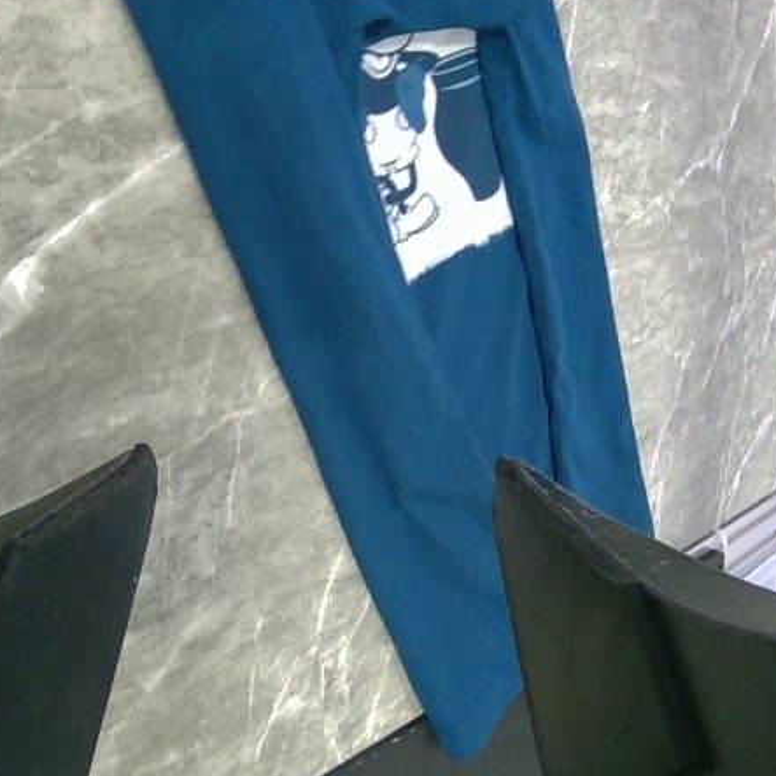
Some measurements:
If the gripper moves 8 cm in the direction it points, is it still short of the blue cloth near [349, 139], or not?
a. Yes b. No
a.
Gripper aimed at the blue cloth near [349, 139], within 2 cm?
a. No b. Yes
a.
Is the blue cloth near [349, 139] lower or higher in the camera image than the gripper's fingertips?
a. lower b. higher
b.
